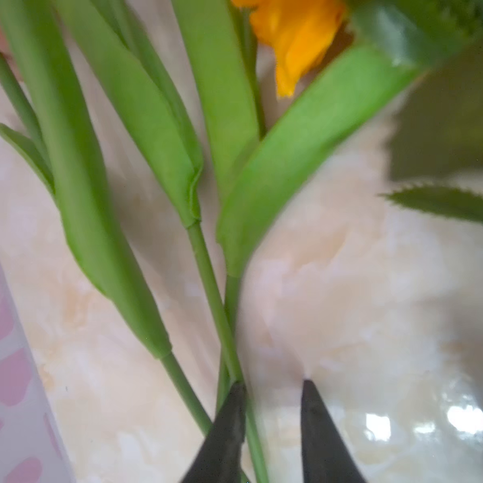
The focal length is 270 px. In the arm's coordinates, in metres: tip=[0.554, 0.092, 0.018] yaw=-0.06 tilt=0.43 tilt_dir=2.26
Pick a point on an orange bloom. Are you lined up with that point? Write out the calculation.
Orange bloom: pixel (296, 25)
Spot straight below the gripper: (273, 385)
Gap right in the image: about 0.013 m
Gap up in the image: about 0.096 m
Image right, in the arm's axes = (cos(yaw), sin(yaw)) = (cos(-0.06), sin(-0.06)) = (0.998, -0.060)
Image up, in the arm's axes = (-sin(yaw), cos(yaw)) = (0.060, 0.998)
Move = gap right * image right + gap up * image up = 0.013 * (0.998, -0.060) + 0.096 * (0.060, 0.998) = (0.019, 0.095) m
Goal = tip + move = (0.554, 0.092) + (0.019, 0.095) = (0.573, 0.187) m
Length of the move = sqrt(0.019^2 + 0.095^2) = 0.097 m
Lined up (within 0.02 m)? 0.097 >= 0.02, so no
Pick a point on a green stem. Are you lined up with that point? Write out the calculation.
Green stem: pixel (194, 232)
Spot straight below the gripper: (273, 385)
Gap right in the image: about -0.023 m
Gap up in the image: about 0.055 m
Image right, in the arm's axes = (cos(yaw), sin(yaw)) = (cos(-0.06), sin(-0.06)) = (0.998, -0.060)
Image up, in the arm's axes = (-sin(yaw), cos(yaw)) = (0.060, 0.998)
Move = gap right * image right + gap up * image up = -0.023 * (0.998, -0.060) + 0.055 * (0.060, 0.998) = (-0.020, 0.056) m
Goal = tip + move = (0.554, 0.092) + (-0.020, 0.056) = (0.534, 0.148) m
Length of the move = sqrt((-0.020)^2 + 0.056^2) = 0.059 m
Lined up (within 0.02 m)? 0.059 >= 0.02, so no
